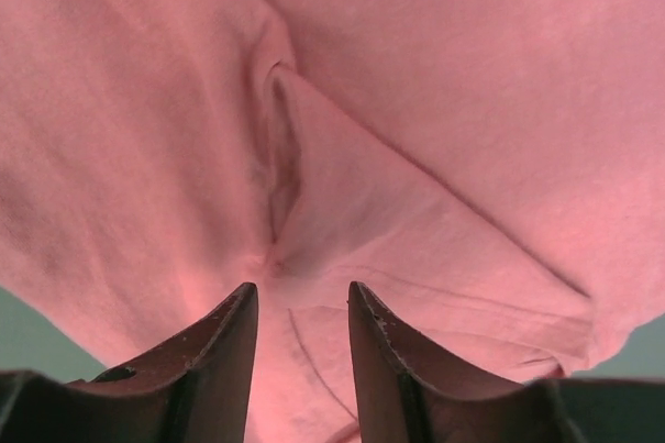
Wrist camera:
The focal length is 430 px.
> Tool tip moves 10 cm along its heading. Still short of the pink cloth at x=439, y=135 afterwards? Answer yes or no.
no
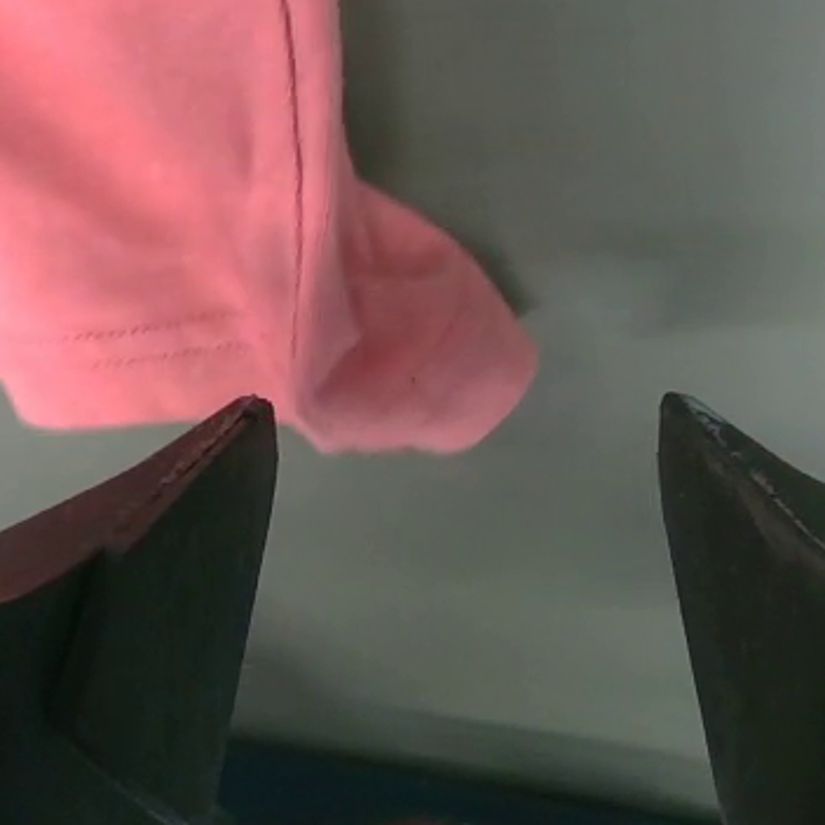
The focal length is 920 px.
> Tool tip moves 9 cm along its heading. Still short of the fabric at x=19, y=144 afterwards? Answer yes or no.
no
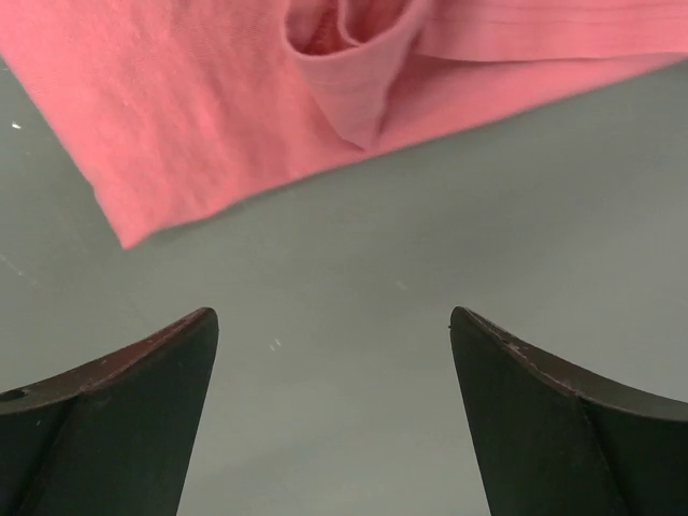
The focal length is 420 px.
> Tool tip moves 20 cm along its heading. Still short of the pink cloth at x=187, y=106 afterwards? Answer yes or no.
no
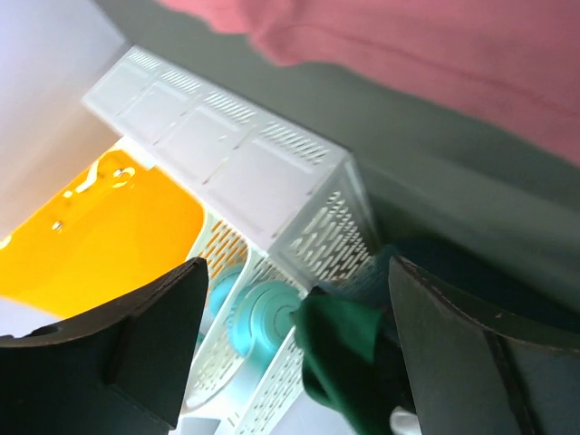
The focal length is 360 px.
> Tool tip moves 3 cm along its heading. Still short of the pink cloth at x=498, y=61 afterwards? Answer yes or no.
no
